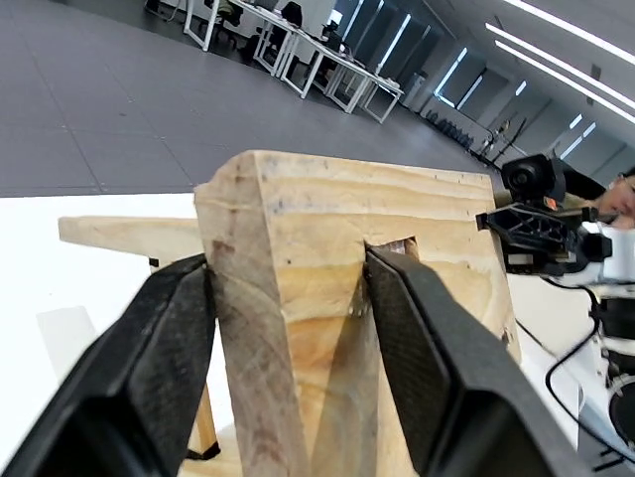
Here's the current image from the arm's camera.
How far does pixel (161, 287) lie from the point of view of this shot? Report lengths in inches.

2.8 inches

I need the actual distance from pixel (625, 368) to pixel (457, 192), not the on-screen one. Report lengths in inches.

13.9 inches

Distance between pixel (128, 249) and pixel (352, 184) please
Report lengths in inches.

5.6 inches

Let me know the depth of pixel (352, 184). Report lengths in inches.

4.0 inches

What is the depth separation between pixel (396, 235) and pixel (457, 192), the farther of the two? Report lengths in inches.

1.7 inches

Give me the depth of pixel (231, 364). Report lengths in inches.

3.6 inches

